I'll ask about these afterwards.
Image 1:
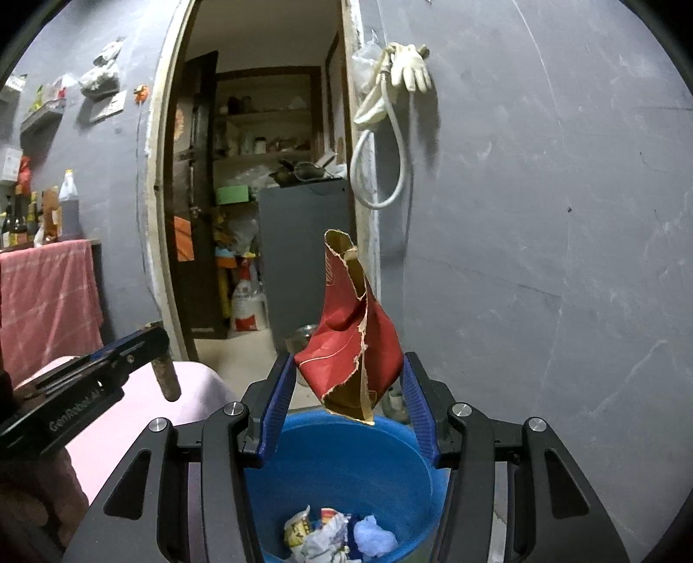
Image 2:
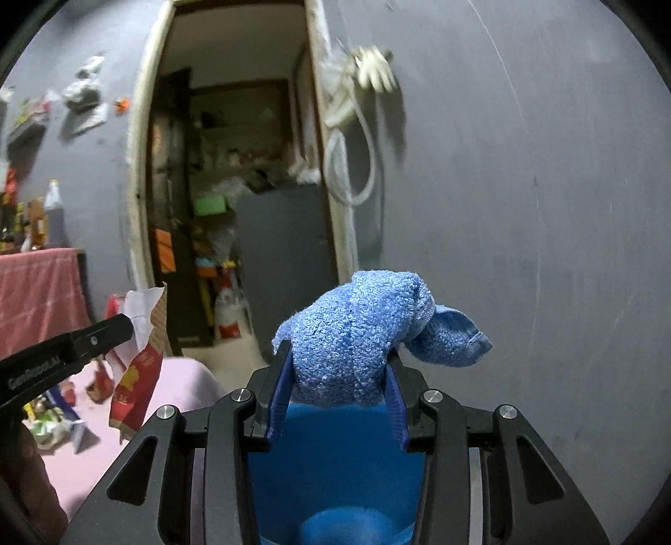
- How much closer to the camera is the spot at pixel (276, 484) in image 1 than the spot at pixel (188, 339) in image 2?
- 116.4 cm.
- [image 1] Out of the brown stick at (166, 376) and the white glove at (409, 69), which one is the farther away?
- The white glove.
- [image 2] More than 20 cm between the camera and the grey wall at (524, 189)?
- Yes.
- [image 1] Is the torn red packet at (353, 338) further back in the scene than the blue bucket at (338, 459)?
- No.
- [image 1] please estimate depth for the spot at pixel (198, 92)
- 121.1 cm.
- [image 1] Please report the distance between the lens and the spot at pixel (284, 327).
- 125.2 cm.
